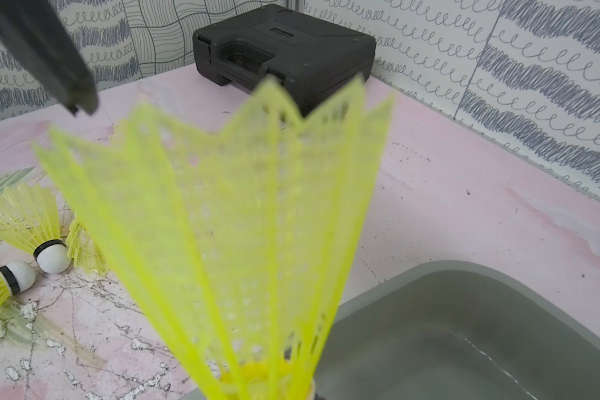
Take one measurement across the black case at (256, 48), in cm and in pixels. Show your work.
Actual size ~ 25.0 cm
Endpoints: (198, 29), (349, 79)
Size in pixels = sqrt((349 - 198)**2 + (79 - 29)**2) = 159 px
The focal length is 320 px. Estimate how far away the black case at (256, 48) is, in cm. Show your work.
Depth = focal length * actual size / size in pixels = 320 * 25.0 / 159 = 50.3 cm
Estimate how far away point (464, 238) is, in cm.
31.9
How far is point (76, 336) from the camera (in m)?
0.26
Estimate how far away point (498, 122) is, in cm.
43.4
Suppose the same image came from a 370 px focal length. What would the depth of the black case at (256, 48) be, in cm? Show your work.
Depth = focal length * actual size / size in pixels = 370 * 25.0 / 159 = 58.2 cm
